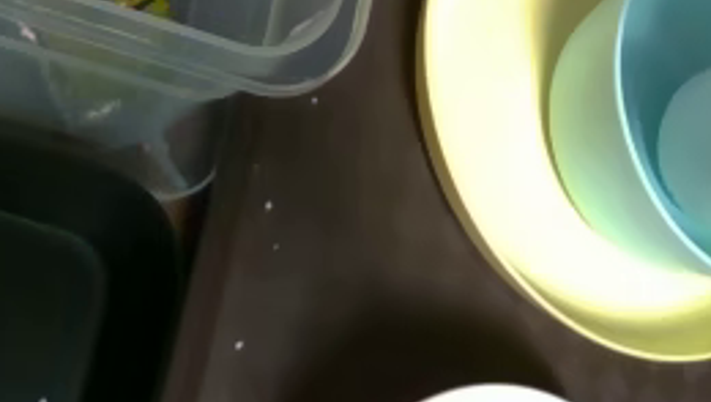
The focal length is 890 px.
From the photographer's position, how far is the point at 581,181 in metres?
0.293

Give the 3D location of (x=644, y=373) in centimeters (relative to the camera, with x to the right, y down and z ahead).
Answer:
(9.9, 6.0, 32.2)

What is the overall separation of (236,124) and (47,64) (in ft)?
0.285

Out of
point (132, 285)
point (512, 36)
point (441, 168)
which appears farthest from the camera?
point (512, 36)

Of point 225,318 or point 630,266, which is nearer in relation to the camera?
point 225,318

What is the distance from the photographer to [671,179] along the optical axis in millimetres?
303

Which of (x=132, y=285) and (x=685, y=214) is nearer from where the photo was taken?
(x=132, y=285)

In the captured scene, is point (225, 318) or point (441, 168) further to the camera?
point (441, 168)

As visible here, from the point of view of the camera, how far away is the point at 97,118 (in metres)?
0.223

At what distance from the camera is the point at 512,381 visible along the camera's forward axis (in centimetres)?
29.7

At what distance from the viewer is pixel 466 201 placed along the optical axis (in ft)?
0.944

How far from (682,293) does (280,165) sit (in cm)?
15.1

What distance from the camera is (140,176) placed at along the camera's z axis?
24.4 cm

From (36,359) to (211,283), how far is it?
5.3 centimetres

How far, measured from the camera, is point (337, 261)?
27.4 cm

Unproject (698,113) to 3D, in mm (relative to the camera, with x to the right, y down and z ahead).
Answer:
(105, -27, 293)

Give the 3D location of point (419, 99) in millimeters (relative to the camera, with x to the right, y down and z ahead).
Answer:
(19, -32, 295)

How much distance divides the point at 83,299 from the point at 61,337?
1.2 centimetres

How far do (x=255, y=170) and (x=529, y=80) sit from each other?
10.5 centimetres

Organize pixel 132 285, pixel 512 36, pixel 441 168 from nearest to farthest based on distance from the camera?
pixel 132 285 → pixel 441 168 → pixel 512 36

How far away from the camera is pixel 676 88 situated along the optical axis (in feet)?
1.032

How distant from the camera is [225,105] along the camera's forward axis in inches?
10.14

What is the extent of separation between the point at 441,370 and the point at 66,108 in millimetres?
143
